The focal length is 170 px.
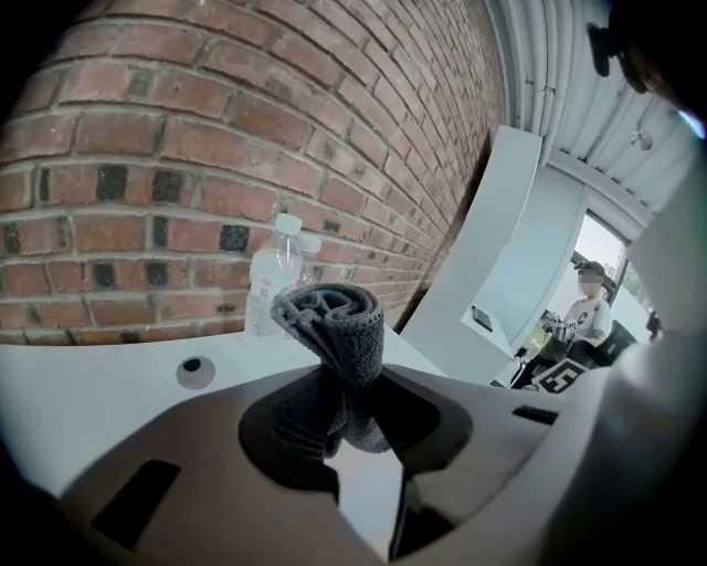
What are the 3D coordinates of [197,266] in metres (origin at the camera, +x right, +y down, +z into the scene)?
(-0.227, -0.025, 0.193)

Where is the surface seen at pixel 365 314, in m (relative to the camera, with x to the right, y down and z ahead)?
(0.006, 0.014, 0.077)

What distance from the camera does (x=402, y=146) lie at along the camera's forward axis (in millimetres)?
330

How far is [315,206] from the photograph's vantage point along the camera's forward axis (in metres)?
0.282

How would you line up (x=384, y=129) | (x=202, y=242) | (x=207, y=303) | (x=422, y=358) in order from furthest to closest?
(x=422, y=358) > (x=384, y=129) > (x=207, y=303) > (x=202, y=242)

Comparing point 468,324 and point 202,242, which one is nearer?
point 202,242

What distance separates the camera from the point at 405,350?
0.427 meters

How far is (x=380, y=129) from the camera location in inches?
10.62

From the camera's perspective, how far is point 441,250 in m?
0.963

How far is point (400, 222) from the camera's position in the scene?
49.4 centimetres

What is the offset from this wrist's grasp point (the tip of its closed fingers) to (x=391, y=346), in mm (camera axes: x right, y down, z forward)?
(98, 115, 314)

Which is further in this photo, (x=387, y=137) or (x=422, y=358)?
(x=422, y=358)

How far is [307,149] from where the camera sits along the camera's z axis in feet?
0.706

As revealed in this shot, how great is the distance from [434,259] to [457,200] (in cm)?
36.2

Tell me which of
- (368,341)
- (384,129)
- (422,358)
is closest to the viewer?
(368,341)

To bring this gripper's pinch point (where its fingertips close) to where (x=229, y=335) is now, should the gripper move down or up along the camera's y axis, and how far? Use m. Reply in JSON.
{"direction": "down", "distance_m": 0.042}

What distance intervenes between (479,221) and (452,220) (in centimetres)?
15.5

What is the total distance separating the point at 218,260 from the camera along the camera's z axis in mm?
213

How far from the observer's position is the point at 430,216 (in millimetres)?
618

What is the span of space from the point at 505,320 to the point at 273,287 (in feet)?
7.600

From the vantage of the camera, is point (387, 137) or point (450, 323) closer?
point (387, 137)

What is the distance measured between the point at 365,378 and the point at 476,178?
131.6 cm

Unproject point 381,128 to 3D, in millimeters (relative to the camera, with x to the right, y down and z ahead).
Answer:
(61, -321, 269)

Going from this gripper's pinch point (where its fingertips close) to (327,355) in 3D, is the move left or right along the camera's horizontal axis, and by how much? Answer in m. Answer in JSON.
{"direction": "left", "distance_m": 0.020}

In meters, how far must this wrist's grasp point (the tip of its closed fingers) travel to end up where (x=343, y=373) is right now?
0.035

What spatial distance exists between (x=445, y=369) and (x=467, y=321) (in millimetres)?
317

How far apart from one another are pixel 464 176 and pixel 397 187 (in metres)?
0.599
